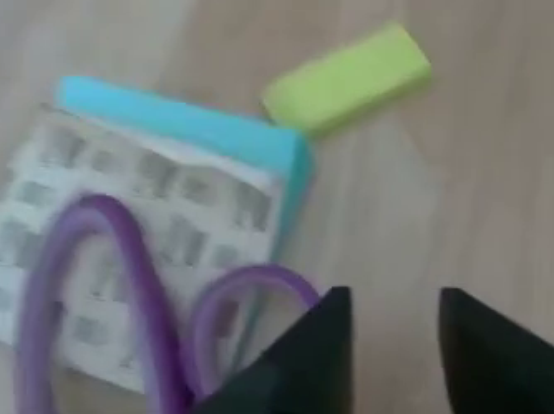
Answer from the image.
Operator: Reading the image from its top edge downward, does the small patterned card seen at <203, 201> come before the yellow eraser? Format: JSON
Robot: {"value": "no"}
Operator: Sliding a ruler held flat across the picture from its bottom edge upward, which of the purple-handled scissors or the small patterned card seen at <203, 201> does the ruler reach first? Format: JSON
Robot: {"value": "the purple-handled scissors"}
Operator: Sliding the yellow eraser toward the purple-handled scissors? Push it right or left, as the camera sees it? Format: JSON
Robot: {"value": "left"}
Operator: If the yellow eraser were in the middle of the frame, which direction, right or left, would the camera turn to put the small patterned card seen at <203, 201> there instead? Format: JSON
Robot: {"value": "left"}
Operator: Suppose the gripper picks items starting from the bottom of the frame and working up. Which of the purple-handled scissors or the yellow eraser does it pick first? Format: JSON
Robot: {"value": "the purple-handled scissors"}
